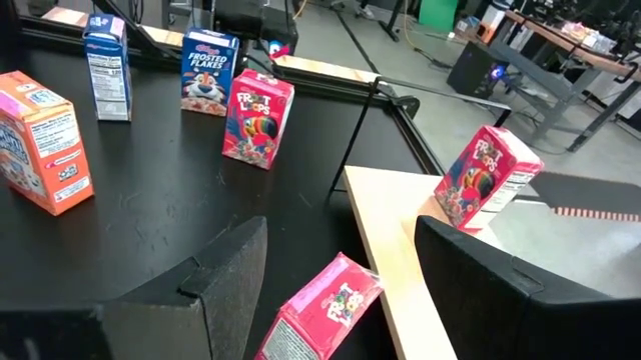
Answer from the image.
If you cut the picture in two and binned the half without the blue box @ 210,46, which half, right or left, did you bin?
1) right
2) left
1) right
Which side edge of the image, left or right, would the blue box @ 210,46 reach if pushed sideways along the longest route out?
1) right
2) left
1) right
